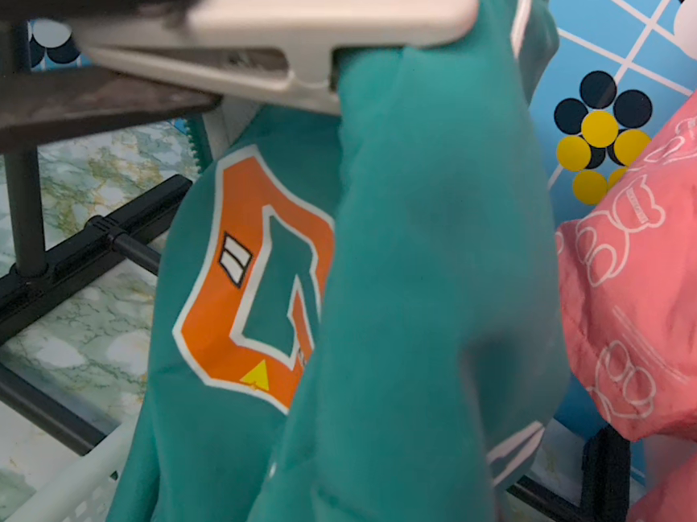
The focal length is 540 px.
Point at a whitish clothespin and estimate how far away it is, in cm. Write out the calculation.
Pixel: (317, 18)
Edges: (72, 22), (461, 38)
Span in pixels = √((461 - 72)² + (38 - 22)²) = 389 px
True span ≈ 5.8 cm
Distance = focal length × true span / span in pixels = 540 × 5.8 / 389 = 8.1 cm
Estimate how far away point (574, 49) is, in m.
0.49
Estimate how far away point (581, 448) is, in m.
0.59
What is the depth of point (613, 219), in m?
0.31
